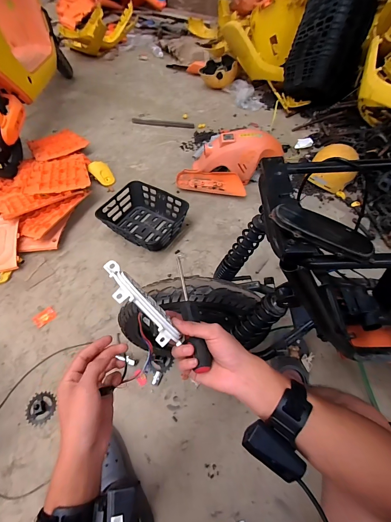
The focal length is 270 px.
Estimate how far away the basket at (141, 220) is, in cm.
118.6
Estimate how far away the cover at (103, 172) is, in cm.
140.0
